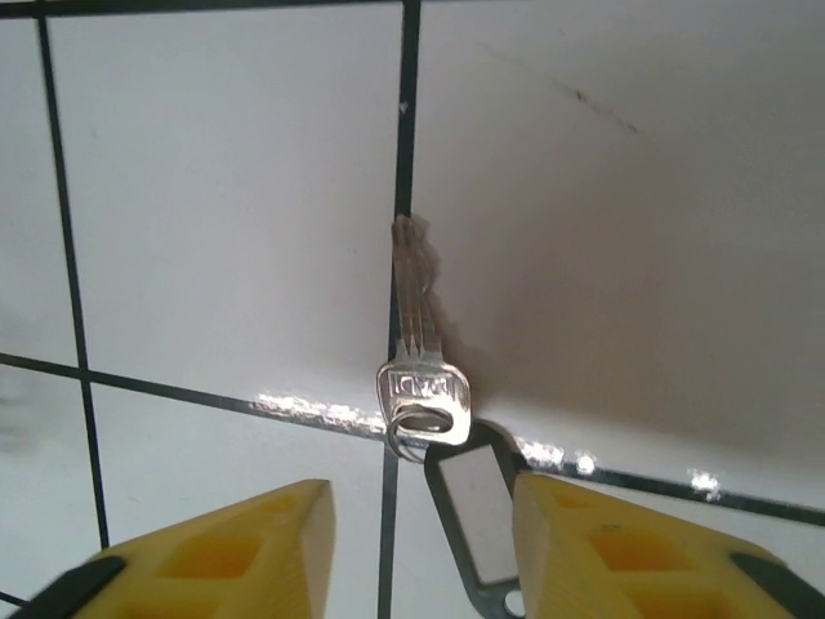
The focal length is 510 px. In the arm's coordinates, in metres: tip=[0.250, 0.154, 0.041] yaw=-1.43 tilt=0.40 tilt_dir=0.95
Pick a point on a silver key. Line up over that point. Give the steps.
Silver key: at (422, 390)
Spot straight below the gripper: (460, 434)
Offset right in the image ≈ -0.010 m
Offset up in the image ≈ 0.010 m
Image right, in the arm's axes = (cos(yaw), sin(yaw)) = (cos(-1.43), sin(-1.43)) = (0.140, -0.990)
Image up, in the arm's axes = (-sin(yaw), cos(yaw)) = (0.990, 0.140)
Move = offset right · image right + offset up · image up = -0.010 · (0.140, -0.990) + 0.010 · (0.990, 0.140) = (0.009, 0.011) m
New position = tip + move = (0.250, 0.154) + (0.009, 0.011) = (0.259, 0.165) m
Distance to move = √(0.009² + 0.011²) = 0.014 m
Already lined up (within 0.02 m)? 0.014 < 0.02, so yes
